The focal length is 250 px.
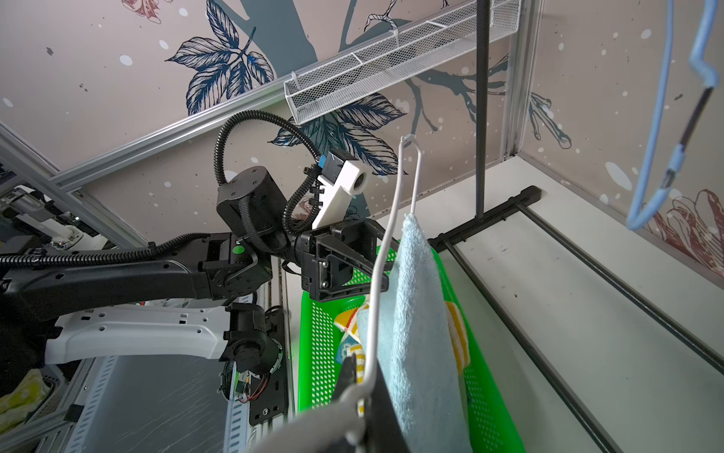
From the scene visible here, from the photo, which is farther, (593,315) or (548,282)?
(548,282)

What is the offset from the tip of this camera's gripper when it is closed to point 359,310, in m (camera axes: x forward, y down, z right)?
(0.288, 0.072, 0.000)

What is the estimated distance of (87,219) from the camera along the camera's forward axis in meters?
0.560

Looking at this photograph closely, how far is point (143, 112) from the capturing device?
19.32 inches

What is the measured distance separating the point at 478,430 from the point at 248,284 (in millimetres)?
353

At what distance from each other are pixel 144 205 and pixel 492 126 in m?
0.915

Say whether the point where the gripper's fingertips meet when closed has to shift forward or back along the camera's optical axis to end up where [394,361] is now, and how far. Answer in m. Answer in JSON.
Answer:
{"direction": "forward", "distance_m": 0.081}

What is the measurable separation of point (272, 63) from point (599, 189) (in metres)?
0.743

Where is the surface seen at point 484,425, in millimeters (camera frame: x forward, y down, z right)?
(322, 239, 158)

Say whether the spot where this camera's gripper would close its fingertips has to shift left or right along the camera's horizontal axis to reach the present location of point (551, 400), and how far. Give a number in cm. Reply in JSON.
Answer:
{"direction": "right", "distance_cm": 27.4}

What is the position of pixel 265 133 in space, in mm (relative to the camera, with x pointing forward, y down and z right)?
(572, -190, -212)

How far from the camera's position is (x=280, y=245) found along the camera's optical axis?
1.041 feet

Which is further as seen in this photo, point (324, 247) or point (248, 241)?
point (248, 241)

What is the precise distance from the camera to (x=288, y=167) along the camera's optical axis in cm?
63.2

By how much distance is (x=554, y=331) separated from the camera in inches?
16.34

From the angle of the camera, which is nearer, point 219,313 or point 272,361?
point 219,313

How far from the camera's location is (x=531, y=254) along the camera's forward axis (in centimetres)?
51.1

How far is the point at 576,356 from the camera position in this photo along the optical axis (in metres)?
0.386

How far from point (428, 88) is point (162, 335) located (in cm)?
68.3

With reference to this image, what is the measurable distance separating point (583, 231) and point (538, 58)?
1.249 feet

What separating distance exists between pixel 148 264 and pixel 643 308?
2.303 ft

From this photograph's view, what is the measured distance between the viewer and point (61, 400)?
57.8cm

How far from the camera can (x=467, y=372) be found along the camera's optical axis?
1.163ft

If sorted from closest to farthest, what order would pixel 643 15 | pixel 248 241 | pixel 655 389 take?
1. pixel 248 241
2. pixel 655 389
3. pixel 643 15

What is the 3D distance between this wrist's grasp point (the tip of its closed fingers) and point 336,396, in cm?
2.4

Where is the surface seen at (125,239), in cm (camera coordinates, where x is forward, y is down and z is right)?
(60.8, 3.5, -56.4)

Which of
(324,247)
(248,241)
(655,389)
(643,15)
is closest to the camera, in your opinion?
(324,247)
